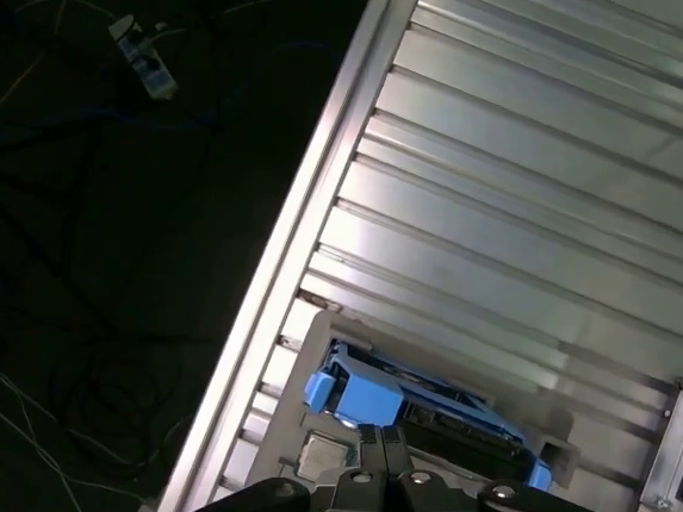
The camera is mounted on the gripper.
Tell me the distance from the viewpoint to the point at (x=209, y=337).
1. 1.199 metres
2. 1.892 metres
1. 1.199 metres
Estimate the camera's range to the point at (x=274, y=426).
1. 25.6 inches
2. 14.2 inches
2. 14.2 inches
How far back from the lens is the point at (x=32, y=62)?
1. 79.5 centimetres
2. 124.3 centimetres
2. 124.3 centimetres
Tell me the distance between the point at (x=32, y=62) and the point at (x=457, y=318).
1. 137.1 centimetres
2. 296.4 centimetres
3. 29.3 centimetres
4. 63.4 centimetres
1. 137.1 centimetres
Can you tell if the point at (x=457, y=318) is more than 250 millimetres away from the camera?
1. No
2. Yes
2. Yes
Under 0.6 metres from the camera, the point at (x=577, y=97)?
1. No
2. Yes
2. Yes
